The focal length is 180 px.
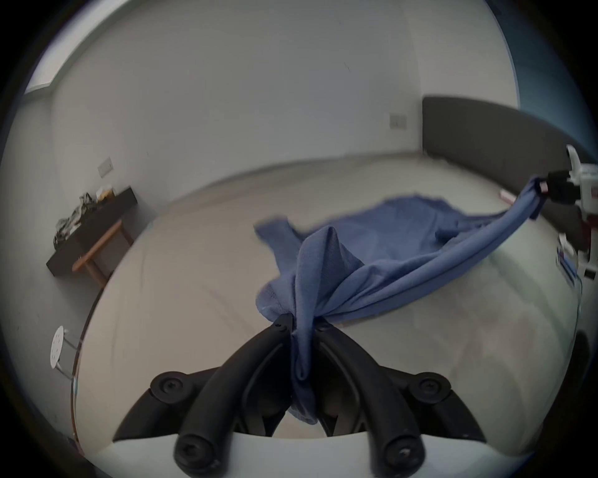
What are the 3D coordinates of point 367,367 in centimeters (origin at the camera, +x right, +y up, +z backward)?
(2.7, -5.1, -5.5)

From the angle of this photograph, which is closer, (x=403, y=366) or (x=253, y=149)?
(x=403, y=366)

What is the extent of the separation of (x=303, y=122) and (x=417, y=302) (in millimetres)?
1089

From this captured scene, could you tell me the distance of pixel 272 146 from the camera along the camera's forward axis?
985mm

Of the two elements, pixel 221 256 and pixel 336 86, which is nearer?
pixel 221 256

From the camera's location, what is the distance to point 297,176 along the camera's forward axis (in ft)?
2.681

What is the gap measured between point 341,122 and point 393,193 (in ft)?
2.416

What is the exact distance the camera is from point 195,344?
236mm

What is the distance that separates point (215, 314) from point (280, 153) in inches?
39.41

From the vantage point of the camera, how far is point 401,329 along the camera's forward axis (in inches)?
8.27

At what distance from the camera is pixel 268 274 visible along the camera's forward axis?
34.7 cm

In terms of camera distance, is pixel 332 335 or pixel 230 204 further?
pixel 230 204

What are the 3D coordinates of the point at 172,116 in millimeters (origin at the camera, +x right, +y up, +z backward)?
(-760, 739, -707)

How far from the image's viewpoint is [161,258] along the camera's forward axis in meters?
0.459

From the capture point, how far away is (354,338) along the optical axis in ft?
0.714

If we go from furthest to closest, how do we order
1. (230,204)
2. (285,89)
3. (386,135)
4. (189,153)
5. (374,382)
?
(386,135) → (189,153) → (285,89) → (230,204) → (374,382)

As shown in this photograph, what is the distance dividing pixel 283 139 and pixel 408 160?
0.782 metres

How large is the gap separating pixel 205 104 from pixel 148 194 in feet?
2.407

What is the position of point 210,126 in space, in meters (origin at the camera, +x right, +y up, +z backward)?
(-0.525, 0.671, -0.818)

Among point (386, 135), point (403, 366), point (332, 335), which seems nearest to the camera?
point (332, 335)

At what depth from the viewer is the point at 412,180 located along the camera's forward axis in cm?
62.9

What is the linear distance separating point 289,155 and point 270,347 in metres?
1.133

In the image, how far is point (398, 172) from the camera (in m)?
0.725
